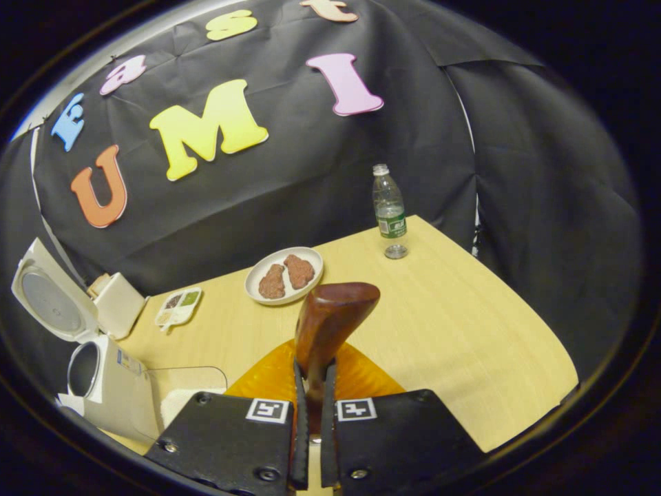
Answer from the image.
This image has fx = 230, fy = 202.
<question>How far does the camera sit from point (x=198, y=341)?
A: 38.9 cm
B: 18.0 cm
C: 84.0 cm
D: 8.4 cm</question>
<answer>A</answer>
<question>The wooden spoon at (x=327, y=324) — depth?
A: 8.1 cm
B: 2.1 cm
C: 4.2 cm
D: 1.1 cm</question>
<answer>A</answer>
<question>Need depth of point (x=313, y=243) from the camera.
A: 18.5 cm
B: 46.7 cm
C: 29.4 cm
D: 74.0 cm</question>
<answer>D</answer>
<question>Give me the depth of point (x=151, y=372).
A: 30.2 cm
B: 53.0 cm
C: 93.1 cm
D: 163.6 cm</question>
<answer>A</answer>
